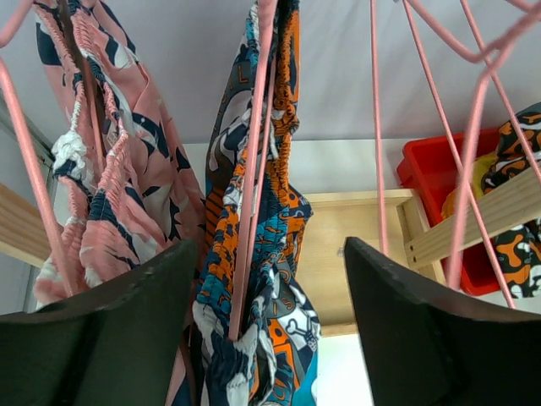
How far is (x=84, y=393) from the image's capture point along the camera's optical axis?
66 mm

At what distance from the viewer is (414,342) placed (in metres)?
0.076

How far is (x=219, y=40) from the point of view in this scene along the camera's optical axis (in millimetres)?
447

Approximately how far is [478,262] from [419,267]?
0.095 m

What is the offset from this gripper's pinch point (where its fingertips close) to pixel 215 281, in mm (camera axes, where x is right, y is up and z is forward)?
(-29, -23, 27)

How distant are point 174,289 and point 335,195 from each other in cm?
50.5

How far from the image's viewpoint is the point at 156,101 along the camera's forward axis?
1.070ft

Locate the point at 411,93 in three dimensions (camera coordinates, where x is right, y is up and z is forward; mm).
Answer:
(248, 202, 591)

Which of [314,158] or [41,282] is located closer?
[41,282]

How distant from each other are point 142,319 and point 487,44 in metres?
0.612

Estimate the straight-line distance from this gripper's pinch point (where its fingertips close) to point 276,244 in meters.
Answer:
0.092

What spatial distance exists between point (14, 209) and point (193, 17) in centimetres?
29.9

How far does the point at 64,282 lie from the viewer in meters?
0.149

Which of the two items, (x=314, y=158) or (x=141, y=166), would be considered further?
(x=314, y=158)

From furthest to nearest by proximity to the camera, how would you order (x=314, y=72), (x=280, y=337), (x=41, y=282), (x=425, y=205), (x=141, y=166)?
(x=425, y=205)
(x=314, y=72)
(x=280, y=337)
(x=141, y=166)
(x=41, y=282)

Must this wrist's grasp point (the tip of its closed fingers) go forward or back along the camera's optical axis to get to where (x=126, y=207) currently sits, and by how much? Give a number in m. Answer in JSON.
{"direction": "forward", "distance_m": 0.067}

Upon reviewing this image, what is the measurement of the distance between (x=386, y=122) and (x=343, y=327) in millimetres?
407

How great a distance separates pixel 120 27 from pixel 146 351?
1.041ft

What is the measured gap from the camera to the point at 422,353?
72 mm

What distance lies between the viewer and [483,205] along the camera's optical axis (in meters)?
0.418

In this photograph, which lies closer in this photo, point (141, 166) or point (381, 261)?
point (381, 261)

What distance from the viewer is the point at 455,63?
21.00 inches

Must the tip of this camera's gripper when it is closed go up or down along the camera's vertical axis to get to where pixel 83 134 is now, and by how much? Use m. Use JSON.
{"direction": "up", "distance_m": 0.064}

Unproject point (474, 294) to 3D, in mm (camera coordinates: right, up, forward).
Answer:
(321, -142, 522)

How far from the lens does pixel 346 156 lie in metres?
0.681

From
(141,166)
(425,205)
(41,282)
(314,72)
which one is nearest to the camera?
(41,282)

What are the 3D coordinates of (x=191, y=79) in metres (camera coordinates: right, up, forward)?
(-0.127, 0.195, 0.509)
